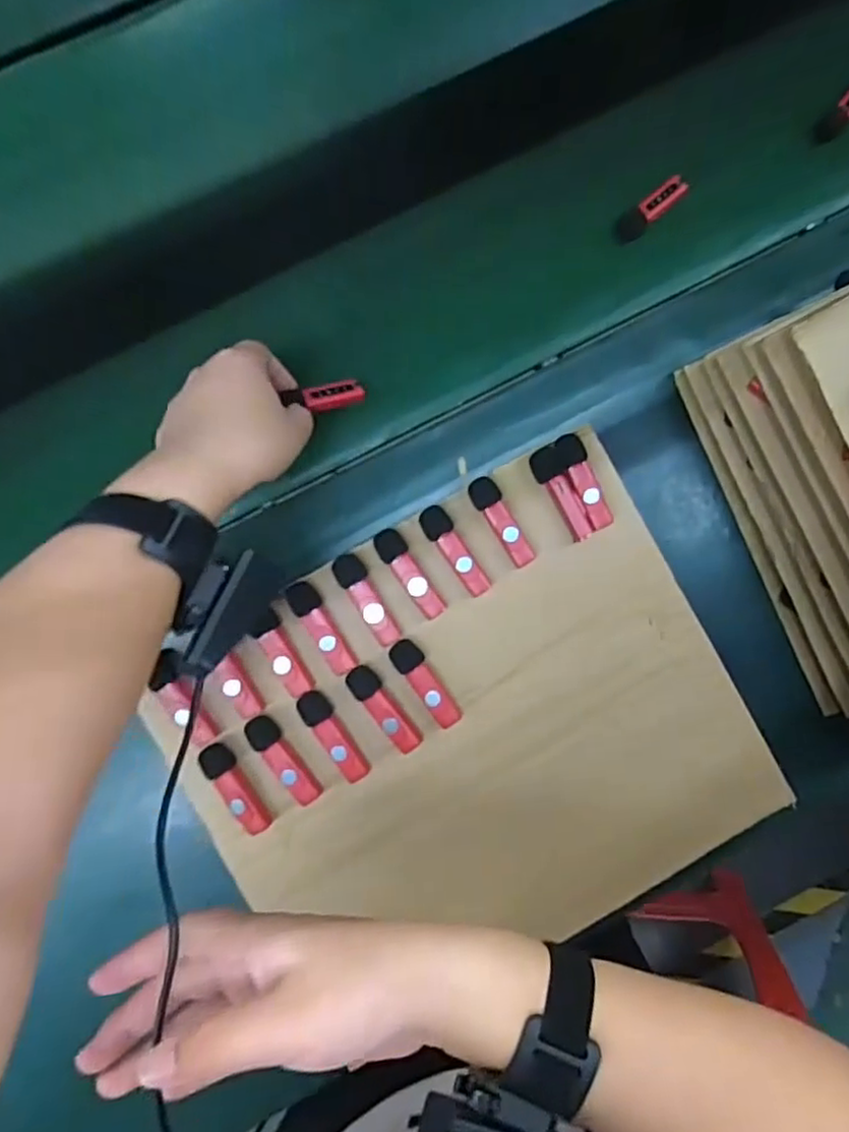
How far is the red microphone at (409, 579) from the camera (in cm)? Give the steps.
Opposite edges: (380, 532), (437, 616)
Physical span across the view ≈ 6.7 cm
Span in pixels = √((437 - 380)² + (616 - 532)²) = 102 px
Focal length ≈ 680 px
Depth = focal length × physical span / span in pixels = 680 × 6.7 / 102 = 44.7 cm
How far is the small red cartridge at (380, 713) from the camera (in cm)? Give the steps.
Opposite edges: (353, 668), (414, 750)
Physical span across the view ≈ 6.7 cm
Span in pixels = √((414 - 353)² + (750 - 668)²) = 102 px
Depth = focal length × physical span / span in pixels = 680 × 6.7 / 102 = 44.7 cm
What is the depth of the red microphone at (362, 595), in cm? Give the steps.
Opposite edges: (339, 556), (396, 641)
Physical span across the view ≈ 6.7 cm
Span in pixels = √((396 - 339)² + (641 - 556)²) = 102 px
Depth = focal length × physical span / span in pixels = 680 × 6.7 / 102 = 44.7 cm
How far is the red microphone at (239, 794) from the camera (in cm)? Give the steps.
Opposite edges: (207, 745), (260, 833)
Physical span across the view ≈ 6.6 cm
Span in pixels = √((260 - 207)² + (833 - 745)²) = 103 px
Depth = focal length × physical span / span in pixels = 680 × 6.6 / 103 = 43.6 cm
